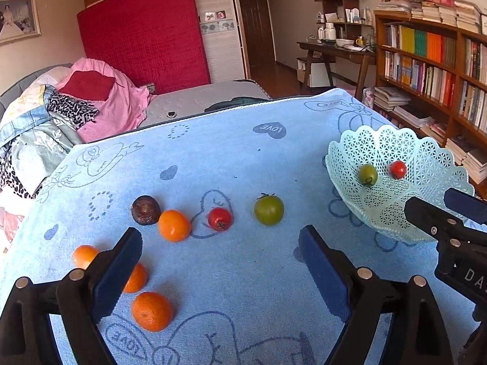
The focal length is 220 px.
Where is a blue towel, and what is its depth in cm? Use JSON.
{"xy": [253, 326], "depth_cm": 15.8}
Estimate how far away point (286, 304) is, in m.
0.168
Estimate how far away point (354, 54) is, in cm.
131.0
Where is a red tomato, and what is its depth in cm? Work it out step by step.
Position in the image: (219, 219)
Endpoints: (207, 219), (232, 219)
Span in the image = 232 - 207 = 25 px
Actual span ≈ 2.8 cm
Depth = focal length * actual span / span in the image = 220 * 2.8 / 25 = 24.6 cm
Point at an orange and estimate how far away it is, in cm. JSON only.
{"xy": [152, 311], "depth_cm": 15.3}
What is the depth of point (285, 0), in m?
3.206
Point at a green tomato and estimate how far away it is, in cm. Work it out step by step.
Position in the image: (268, 207)
Endpoints: (254, 208), (283, 211)
Span in the image = sqrt((283 - 254)^2 + (211 - 208)^2) = 29 px
Actual span ≈ 3.4 cm
Depth = focal length * actual span / span in the image = 220 * 3.4 / 29 = 25.8 cm
